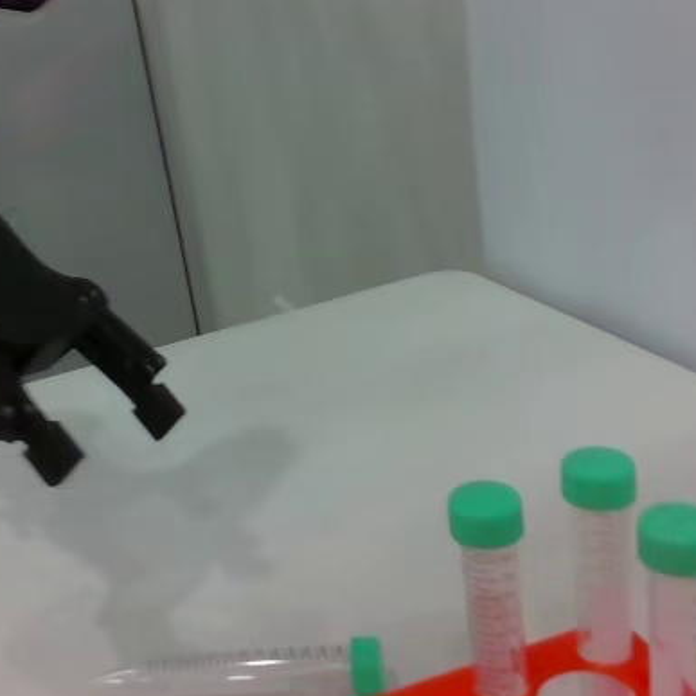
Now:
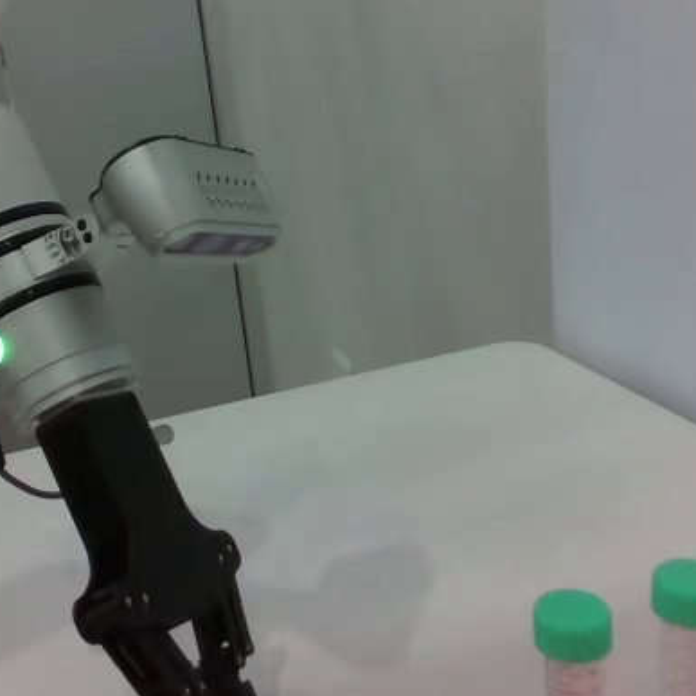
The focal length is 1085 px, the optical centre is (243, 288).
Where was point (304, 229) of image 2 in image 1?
[242, 176]
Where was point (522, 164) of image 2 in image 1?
[449, 97]
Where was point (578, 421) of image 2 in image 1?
[507, 342]
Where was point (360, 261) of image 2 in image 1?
[298, 205]
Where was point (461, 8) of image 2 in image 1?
out of view
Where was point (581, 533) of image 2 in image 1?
[510, 445]
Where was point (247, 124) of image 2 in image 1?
[180, 74]
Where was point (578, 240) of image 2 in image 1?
[502, 166]
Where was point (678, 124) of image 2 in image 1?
[592, 45]
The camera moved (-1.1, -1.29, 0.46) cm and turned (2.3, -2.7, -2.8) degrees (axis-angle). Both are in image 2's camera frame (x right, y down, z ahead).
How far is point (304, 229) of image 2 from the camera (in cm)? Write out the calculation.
In image 1: (242, 176)
Lens distortion: small
With the camera's turn undone = (242, 176) rotated by (-2.3, 2.7, 2.8) degrees = (297, 221)
Shift in y = 221 - 229 = -8 px, too small to triangulate
Estimated depth: about 173.7 cm
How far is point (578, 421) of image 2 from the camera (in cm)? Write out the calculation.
In image 1: (507, 342)
Lens distortion: small
With the camera's turn undone = (507, 342) rotated by (-2.3, 2.7, 2.8) degrees = (559, 401)
Shift in y = 401 - 421 = -20 px
Pixels from centre = 401 - 288 = 113 px
Depth = (focal length * move down - pixels from centre * move ahead) / shift = (1085 * (-1.29) - 113 * 0.46) / (-20) = (-1399.65 - 51.98) / (-20) = -1451.63 / (-20) = 72.6 cm
